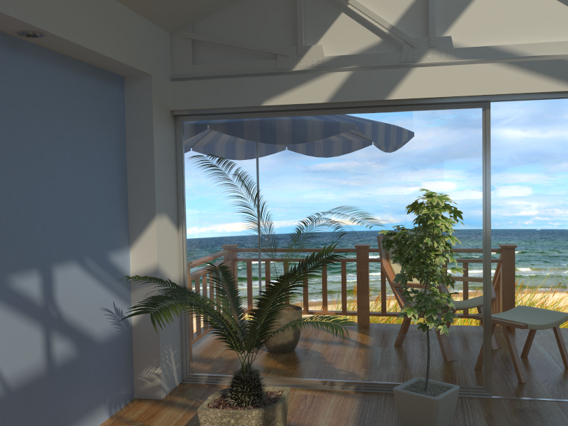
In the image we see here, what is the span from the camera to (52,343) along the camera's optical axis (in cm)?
329

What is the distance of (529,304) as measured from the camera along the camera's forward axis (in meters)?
10.4

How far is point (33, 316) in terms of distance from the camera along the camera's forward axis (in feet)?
10.3

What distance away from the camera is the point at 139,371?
425 centimetres

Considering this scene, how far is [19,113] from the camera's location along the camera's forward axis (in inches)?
119

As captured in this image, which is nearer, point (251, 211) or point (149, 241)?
point (149, 241)

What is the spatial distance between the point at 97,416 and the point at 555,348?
381 cm

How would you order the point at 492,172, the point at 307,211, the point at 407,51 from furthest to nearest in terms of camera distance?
the point at 492,172 > the point at 307,211 > the point at 407,51

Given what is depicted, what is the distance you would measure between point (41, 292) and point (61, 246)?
304 millimetres

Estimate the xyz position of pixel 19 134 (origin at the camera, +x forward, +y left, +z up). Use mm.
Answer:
(3037, 1300, 387)

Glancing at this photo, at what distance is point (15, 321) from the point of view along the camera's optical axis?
9.80 ft

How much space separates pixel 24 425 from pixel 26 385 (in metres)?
0.20

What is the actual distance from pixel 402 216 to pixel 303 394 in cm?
141

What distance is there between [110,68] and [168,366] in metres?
2.06

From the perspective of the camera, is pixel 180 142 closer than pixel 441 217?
No

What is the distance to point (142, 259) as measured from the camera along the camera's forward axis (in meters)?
4.20

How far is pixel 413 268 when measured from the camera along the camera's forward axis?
3.42 m

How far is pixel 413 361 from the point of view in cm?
430

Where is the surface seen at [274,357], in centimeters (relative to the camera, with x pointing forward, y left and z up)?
(449, 7, -105)

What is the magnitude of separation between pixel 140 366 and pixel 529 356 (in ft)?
10.2

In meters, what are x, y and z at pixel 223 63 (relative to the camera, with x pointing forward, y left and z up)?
(4.38, 0.43, 1.06)

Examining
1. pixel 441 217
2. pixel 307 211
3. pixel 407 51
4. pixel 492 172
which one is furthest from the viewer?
pixel 492 172

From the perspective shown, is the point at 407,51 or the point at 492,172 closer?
the point at 407,51
